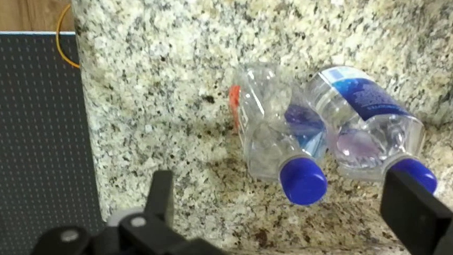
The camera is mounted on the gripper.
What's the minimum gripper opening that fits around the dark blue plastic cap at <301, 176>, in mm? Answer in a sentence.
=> Edge to edge, the dark blue plastic cap at <301, 176> spans 29 millimeters.
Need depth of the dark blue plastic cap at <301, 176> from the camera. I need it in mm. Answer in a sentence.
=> The depth of the dark blue plastic cap at <301, 176> is 265 millimeters.
